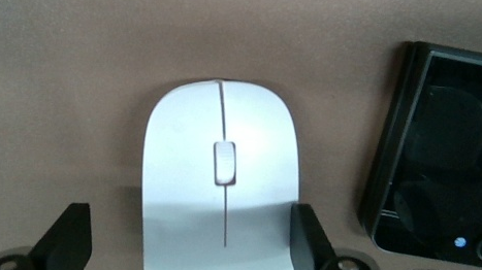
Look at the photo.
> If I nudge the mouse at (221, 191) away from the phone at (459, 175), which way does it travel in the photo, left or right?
left
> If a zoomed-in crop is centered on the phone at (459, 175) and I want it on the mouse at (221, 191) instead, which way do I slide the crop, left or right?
left
